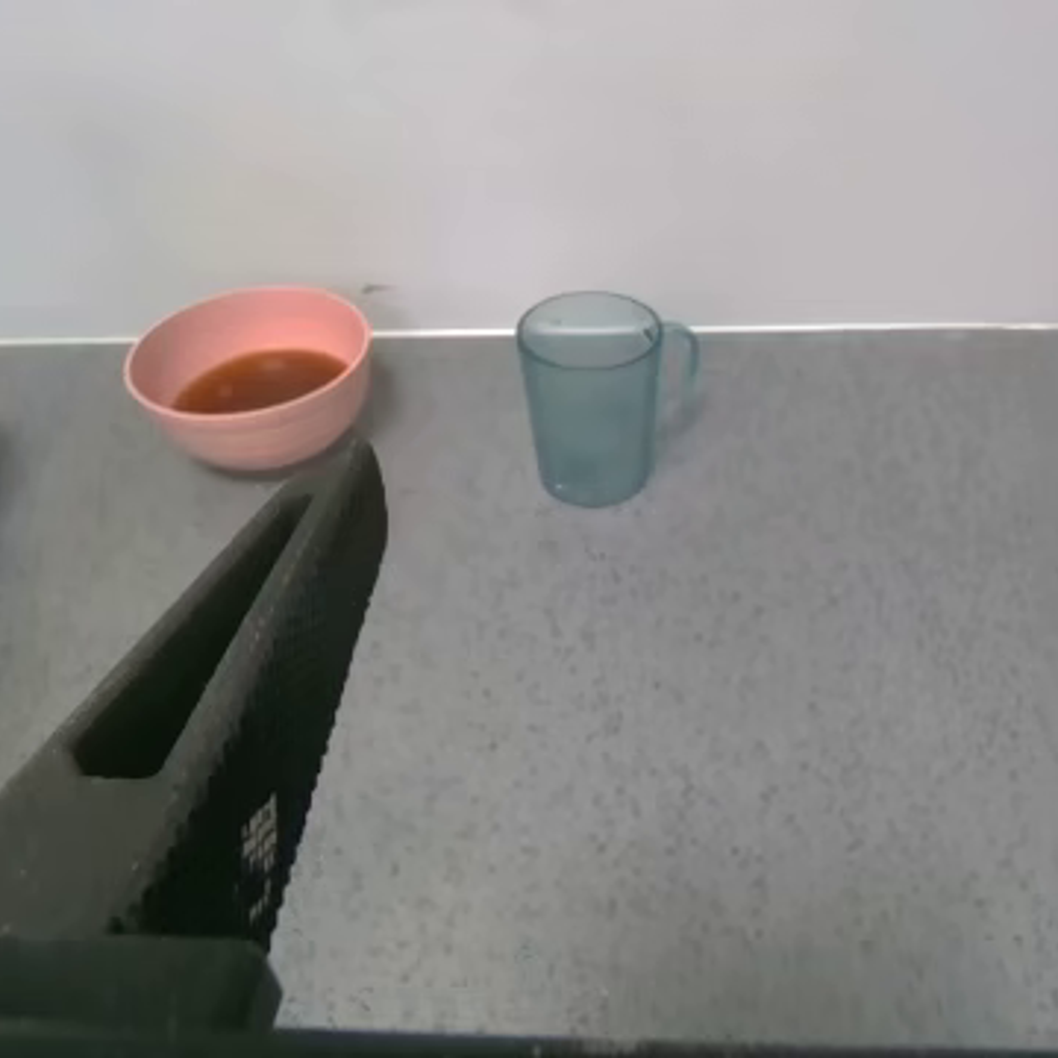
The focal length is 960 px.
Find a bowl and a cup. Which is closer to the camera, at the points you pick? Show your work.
Bowl: pixel (245, 374), depth ≈ 63.7 cm
Cup: pixel (595, 398), depth ≈ 53.3 cm
Depths: 53.3 < 63.7
Closer to the camera: cup
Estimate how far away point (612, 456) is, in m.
0.568
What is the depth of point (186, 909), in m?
0.073
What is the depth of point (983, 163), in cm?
66.4
